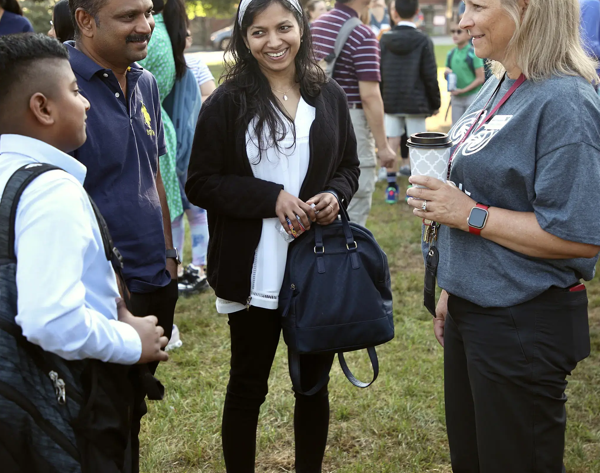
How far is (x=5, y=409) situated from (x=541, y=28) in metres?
1.68

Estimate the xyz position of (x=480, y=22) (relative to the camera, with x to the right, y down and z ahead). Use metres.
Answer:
(0.53, -0.62, 2.09)

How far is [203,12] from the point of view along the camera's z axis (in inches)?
1558

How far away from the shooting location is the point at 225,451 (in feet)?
9.20

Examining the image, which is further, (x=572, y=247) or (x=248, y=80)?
(x=248, y=80)

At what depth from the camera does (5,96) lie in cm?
167

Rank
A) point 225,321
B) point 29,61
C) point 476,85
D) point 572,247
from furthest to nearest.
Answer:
1. point 476,85
2. point 225,321
3. point 572,247
4. point 29,61

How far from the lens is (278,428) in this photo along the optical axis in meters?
3.74

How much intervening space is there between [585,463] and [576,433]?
279 mm

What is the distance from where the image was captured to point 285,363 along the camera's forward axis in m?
4.43

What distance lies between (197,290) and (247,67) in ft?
10.6

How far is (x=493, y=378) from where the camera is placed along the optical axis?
2.14 metres

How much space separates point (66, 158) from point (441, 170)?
1064mm

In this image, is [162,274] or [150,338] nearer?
[150,338]

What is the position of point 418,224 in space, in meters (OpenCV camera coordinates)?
(1.17, -0.12, 7.15)

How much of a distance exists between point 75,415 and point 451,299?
121 centimetres

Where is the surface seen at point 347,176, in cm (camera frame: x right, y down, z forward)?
(18, -24, 282)

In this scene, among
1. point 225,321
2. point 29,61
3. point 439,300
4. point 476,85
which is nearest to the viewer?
point 29,61

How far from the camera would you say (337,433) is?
12.1 feet

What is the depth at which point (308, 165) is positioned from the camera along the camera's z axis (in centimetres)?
266

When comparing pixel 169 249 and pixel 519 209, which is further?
pixel 169 249

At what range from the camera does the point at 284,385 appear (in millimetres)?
4158

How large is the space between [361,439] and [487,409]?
155cm
